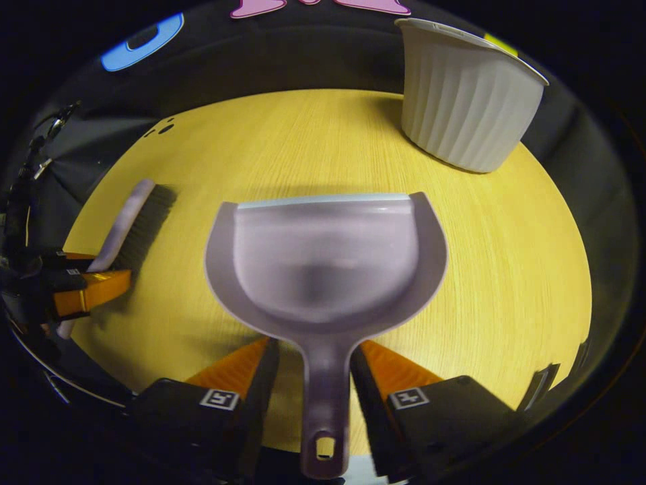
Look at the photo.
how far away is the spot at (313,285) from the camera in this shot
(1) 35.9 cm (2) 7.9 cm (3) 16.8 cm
3
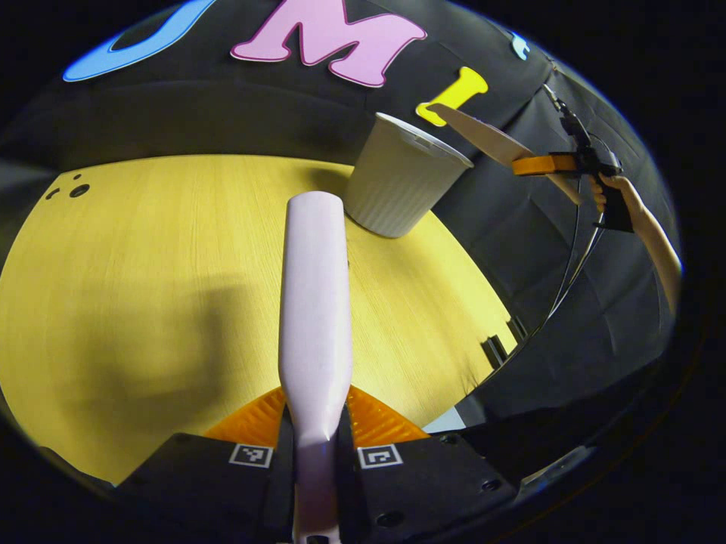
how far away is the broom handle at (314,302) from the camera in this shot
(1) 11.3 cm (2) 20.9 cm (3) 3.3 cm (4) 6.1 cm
1
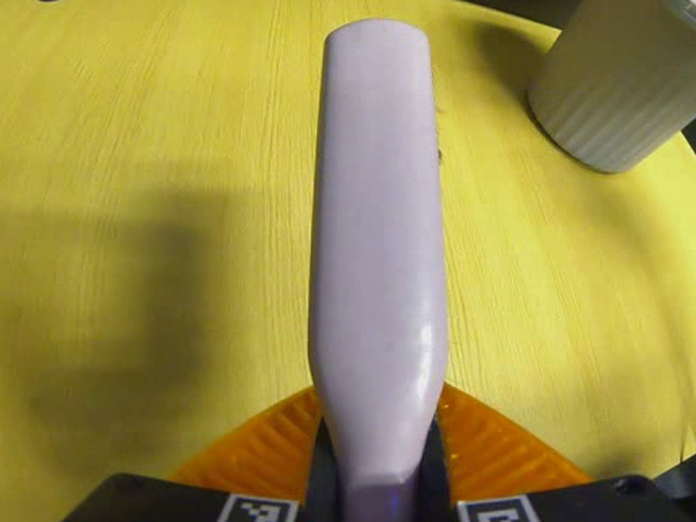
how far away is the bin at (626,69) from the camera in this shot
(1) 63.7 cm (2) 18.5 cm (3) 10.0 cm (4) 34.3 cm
4
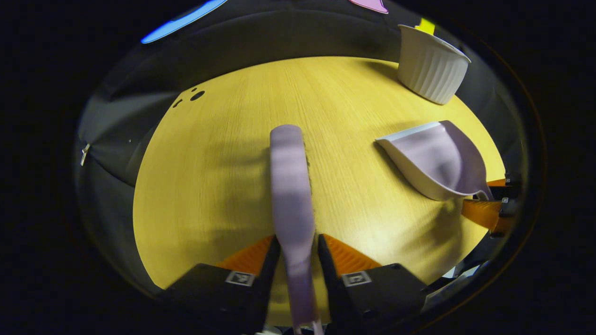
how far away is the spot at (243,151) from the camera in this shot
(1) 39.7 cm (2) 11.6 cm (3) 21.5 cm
3
